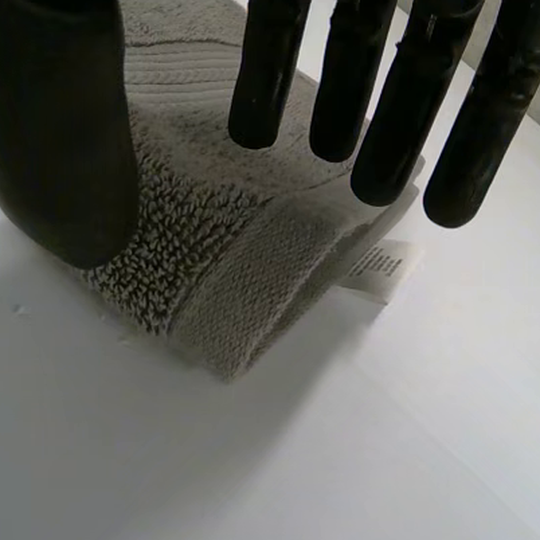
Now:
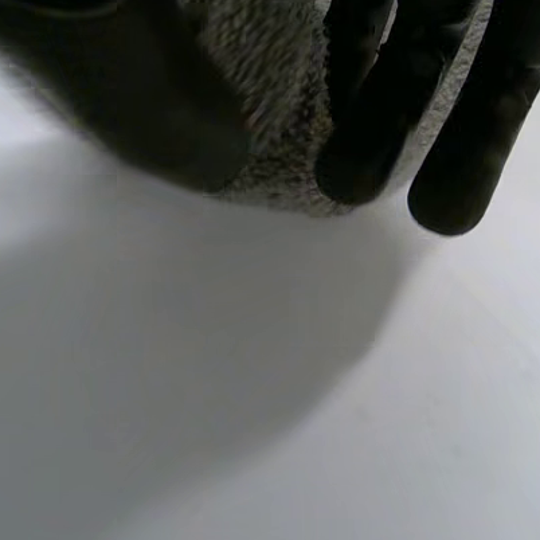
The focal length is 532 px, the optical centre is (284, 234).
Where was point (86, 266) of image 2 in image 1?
out of view
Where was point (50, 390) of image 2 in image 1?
out of view
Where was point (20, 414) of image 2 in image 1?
out of view
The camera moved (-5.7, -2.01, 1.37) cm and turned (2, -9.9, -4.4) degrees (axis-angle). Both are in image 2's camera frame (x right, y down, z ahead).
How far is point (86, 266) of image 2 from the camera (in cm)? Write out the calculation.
In image 1: out of view, so can't triangulate
Estimated depth ≈ 19.8 cm
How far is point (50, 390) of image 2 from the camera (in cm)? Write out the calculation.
In image 1: out of view, so can't triangulate
Estimated depth ≈ 17.2 cm
